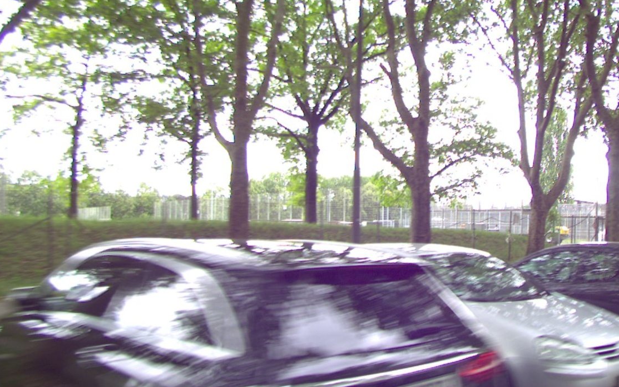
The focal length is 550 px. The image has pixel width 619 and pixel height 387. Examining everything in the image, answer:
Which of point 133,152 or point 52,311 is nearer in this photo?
point 52,311

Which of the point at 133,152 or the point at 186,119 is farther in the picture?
the point at 133,152

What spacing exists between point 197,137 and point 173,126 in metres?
1.54

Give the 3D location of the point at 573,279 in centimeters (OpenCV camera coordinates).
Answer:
(331, 103, 652)

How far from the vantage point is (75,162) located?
2580cm

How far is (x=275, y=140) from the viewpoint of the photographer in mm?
33681

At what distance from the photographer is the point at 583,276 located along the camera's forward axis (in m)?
6.50

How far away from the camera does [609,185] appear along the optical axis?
1284cm

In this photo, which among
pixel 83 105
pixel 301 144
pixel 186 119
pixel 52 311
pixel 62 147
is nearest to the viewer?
pixel 52 311

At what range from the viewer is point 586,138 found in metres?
33.9

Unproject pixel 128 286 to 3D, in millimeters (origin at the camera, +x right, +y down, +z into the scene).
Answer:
(-969, 488, 3133)

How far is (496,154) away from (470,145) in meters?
5.11

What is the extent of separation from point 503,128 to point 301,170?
14520 millimetres

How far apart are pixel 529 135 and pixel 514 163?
9667 millimetres

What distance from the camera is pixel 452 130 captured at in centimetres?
3409

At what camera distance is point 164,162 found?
28508 mm

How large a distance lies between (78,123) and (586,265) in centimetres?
2197

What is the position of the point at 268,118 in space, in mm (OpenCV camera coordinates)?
(-2264, -4191, 33384)

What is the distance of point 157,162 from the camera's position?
93.6 ft

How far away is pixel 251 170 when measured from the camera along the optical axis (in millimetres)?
15024

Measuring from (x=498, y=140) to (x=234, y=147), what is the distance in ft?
69.7

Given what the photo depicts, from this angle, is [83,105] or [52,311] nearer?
[52,311]

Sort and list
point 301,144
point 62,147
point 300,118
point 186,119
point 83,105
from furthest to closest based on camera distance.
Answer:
point 300,118 → point 301,144 → point 83,105 → point 62,147 → point 186,119
